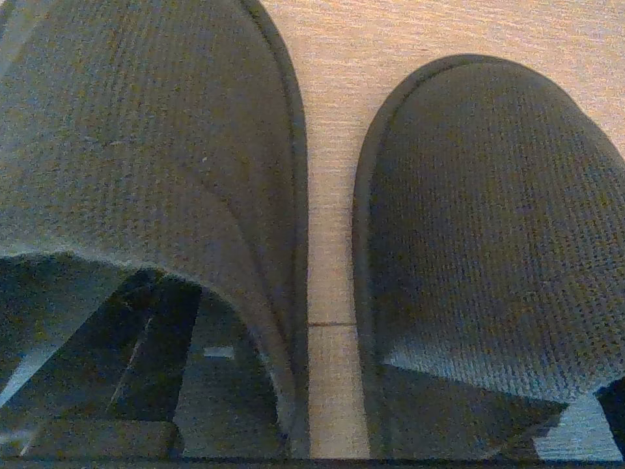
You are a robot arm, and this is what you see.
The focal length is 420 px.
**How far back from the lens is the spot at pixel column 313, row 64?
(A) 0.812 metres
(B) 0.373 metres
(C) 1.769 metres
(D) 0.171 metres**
(D)

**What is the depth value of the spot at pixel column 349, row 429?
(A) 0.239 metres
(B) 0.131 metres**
(B)

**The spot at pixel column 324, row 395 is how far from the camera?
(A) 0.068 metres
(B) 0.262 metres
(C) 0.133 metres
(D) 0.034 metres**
(C)

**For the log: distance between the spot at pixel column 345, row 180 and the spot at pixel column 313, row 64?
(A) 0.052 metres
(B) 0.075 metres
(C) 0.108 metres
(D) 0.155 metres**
(A)

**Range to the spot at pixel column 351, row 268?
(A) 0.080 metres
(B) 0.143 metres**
(B)

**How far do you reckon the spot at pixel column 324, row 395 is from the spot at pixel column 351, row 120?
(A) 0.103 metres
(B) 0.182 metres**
(A)

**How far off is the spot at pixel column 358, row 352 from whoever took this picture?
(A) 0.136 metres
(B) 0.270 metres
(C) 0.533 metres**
(A)

